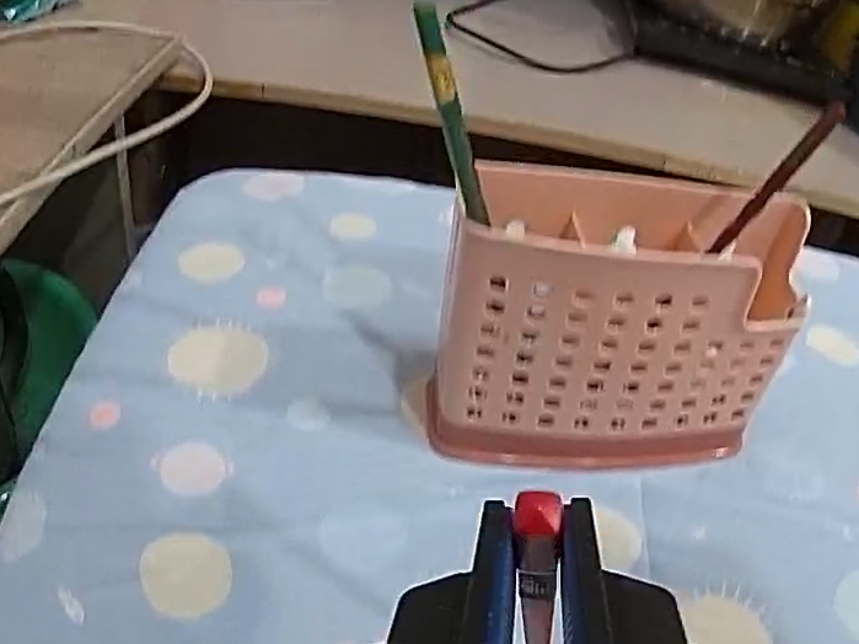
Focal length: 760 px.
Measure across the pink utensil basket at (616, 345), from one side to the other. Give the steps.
Real size ≈ 16.1 cm
Edges: (598, 469), (628, 175)
Size in pixels = √((628 - 598)² + (469 - 175)²) = 296 px
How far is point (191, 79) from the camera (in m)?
0.587
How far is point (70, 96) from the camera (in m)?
0.476
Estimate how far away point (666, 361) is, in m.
0.371
